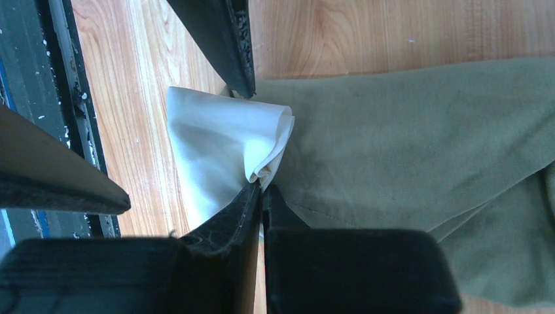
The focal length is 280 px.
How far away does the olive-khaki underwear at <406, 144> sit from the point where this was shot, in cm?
I'd estimate 12.5 centimeters.

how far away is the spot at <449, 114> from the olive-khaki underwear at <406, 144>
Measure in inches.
Estimated: 0.8 inches.

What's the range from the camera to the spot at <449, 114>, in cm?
Looks like 11.6 centimeters.

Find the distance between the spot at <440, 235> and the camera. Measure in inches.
Estimated at 4.9 inches.

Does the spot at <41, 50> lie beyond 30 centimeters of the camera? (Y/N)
N

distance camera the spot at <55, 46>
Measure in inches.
8.5 inches or so.

